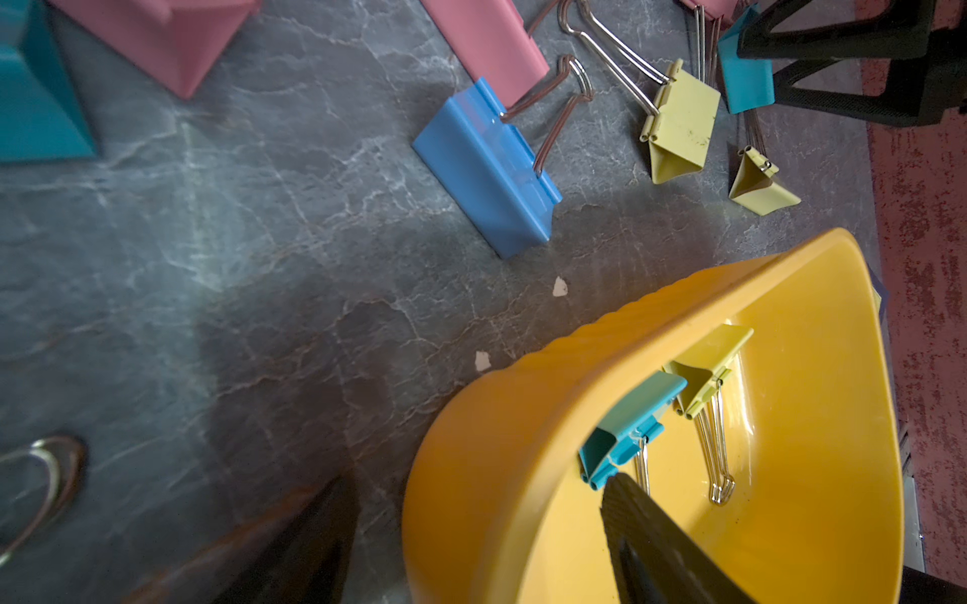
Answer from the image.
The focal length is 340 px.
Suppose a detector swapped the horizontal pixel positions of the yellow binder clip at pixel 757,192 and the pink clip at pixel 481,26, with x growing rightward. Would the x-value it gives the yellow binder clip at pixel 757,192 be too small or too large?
too small

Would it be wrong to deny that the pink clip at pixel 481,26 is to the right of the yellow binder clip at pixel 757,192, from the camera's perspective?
no

